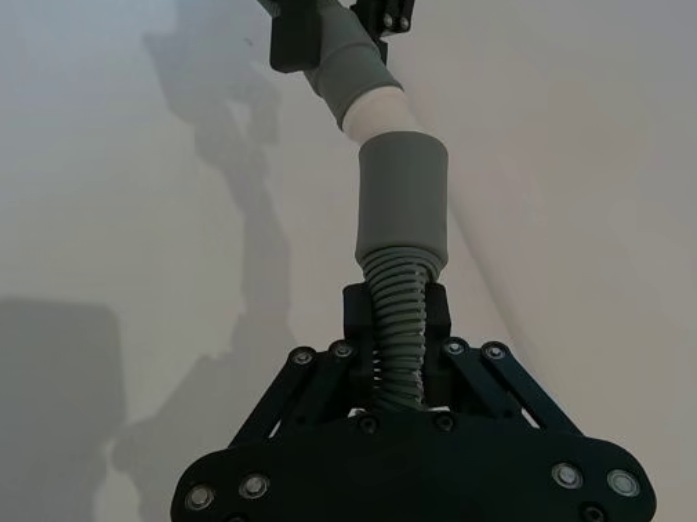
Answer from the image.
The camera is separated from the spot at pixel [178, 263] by 24.8 cm.
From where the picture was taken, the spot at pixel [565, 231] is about 47.1 cm away.
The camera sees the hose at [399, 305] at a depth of 15.9 cm.
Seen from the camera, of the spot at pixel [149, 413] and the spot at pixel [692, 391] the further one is the spot at pixel [692, 391].
